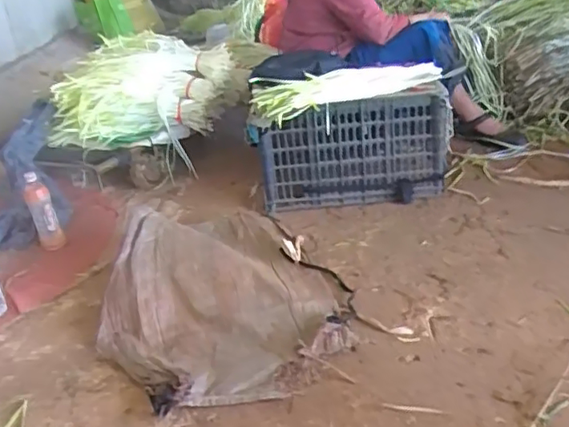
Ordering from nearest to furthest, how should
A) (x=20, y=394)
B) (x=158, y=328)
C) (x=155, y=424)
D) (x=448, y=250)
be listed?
(x=155, y=424) → (x=20, y=394) → (x=158, y=328) → (x=448, y=250)

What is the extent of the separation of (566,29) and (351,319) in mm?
1412

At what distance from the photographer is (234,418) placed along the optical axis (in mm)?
1042

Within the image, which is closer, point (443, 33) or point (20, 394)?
point (20, 394)

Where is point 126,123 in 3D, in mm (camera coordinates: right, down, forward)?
(-509, -289, 1909)

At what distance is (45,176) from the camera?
6.078 feet

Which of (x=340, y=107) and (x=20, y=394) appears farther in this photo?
(x=340, y=107)

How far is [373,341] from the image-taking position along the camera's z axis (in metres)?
1.19

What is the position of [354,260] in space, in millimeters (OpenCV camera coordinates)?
(168, 113, 1447)

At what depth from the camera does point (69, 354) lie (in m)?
1.23

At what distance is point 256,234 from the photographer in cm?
156.7

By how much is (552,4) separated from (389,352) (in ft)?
5.19

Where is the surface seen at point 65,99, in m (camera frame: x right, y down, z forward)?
(-0.703, -0.365, 1.896)

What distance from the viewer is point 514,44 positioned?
6.769 ft

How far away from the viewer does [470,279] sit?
1.36 m

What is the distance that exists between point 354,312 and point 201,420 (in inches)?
15.32

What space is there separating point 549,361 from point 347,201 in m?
0.74

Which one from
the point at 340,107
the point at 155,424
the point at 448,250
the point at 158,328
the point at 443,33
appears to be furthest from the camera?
the point at 443,33

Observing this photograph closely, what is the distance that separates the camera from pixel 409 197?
1.69 meters

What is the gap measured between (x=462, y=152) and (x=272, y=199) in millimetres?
664

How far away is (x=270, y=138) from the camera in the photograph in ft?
5.36

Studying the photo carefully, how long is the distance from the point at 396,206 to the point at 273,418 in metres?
0.83
